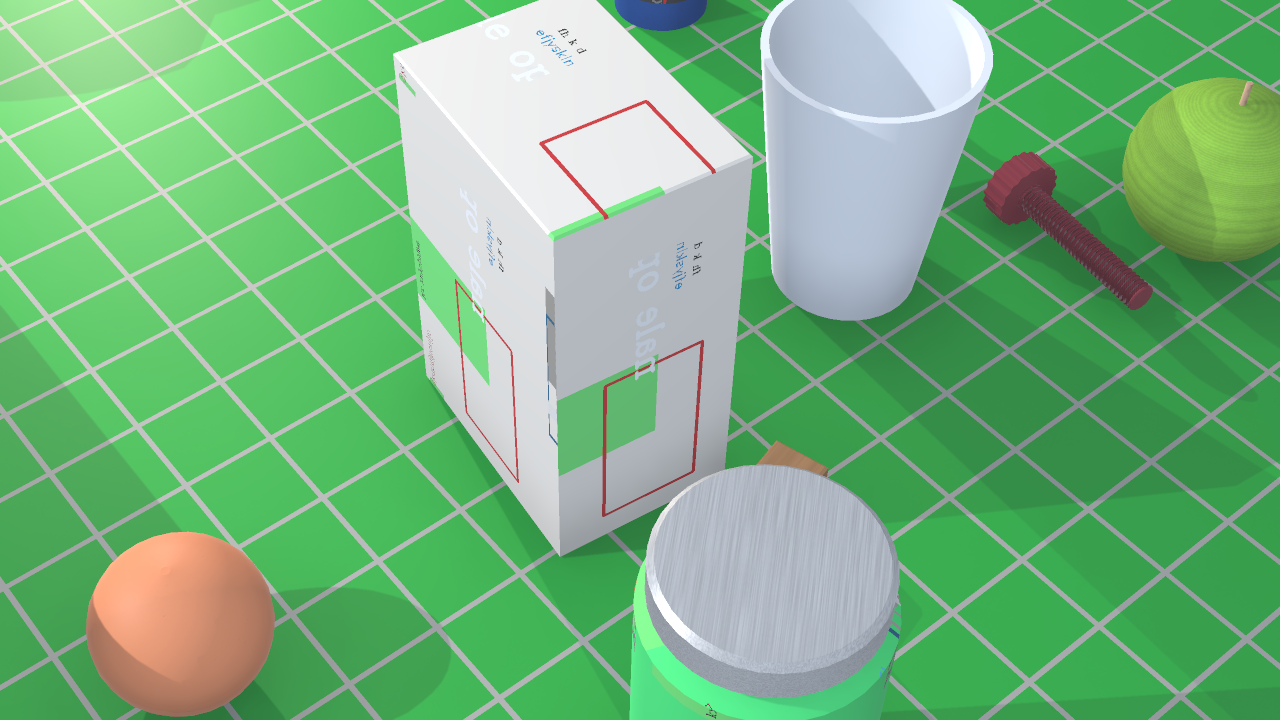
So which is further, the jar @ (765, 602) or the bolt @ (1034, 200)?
The bolt is the more distant one.

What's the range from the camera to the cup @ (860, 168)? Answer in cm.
I'd say 61.3 cm.

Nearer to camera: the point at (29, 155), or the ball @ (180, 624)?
It's the ball @ (180, 624).

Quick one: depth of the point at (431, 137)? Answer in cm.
The camera is 54.7 cm from the point at (431, 137).

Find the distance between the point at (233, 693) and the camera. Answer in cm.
54.5 cm from the camera.

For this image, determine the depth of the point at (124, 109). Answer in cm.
Looks like 75.7 cm.

